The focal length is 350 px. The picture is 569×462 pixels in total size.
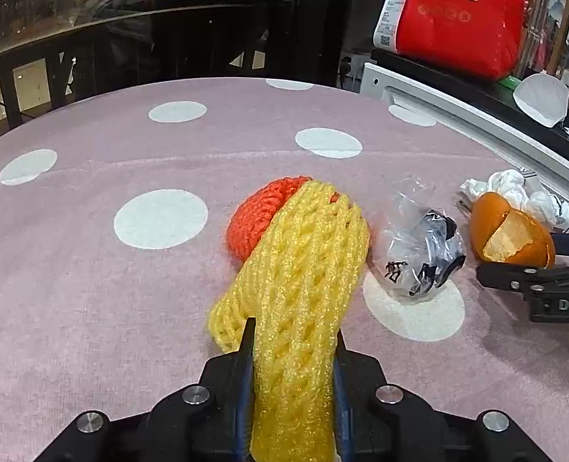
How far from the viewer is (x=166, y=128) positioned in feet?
1.17

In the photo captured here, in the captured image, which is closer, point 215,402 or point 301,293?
point 215,402

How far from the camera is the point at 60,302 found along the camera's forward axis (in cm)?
17.8

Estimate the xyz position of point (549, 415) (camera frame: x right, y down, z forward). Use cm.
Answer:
(15.9, 11.0, 14.4)

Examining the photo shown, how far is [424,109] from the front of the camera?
621mm

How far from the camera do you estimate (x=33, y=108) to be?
2.438 feet

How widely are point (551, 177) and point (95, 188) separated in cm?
65.8

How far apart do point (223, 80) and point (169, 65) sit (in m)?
0.69

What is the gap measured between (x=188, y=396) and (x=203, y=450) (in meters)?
0.01

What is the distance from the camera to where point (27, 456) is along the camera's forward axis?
107mm

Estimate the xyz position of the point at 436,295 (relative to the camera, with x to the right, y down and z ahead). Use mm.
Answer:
(100, 42, 213)

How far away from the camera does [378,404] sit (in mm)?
72

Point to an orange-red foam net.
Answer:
(260, 211)

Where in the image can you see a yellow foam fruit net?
(293, 273)

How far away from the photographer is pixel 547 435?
0.13 metres

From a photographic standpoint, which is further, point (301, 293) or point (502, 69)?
point (502, 69)

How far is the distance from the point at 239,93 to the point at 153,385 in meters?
0.40

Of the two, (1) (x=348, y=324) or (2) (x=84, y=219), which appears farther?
(2) (x=84, y=219)

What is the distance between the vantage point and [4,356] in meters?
0.14

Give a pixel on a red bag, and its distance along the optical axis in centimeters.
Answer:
(459, 11), 50.5 centimeters
